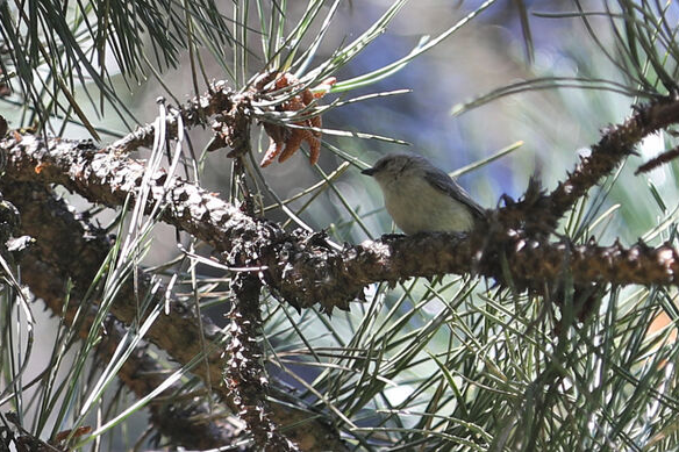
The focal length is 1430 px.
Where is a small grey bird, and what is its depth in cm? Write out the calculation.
Pixel: (422, 195)
Endpoints: (372, 166), (473, 224)
Span in pixels = sqrt((473 - 372)^2 + (224 - 166)^2) = 116 px
Actual span: about 6.0 cm
Distance = focal length * actual span / span in pixels = 1430 * 6.0 / 116 = 74.0 cm
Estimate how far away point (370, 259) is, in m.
0.50
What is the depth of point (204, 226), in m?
0.53
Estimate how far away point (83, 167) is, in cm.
56.1
